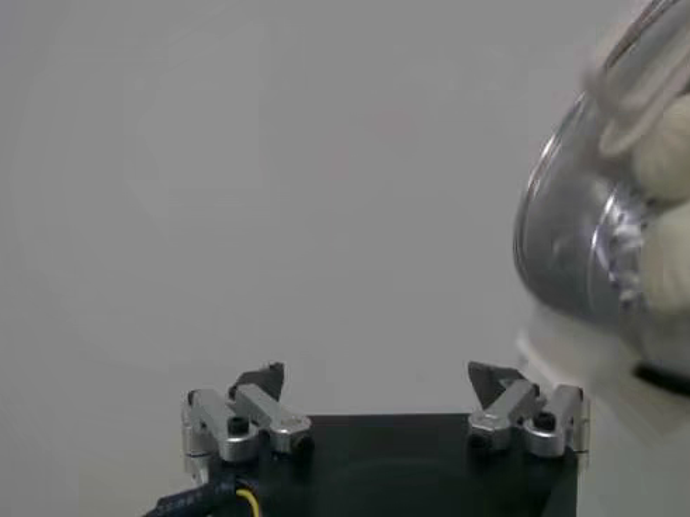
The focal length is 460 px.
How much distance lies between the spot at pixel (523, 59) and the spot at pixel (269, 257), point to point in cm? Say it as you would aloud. thirty-seven centimetres
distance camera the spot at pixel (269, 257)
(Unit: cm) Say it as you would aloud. fifty-seven centimetres
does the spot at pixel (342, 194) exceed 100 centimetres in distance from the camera no
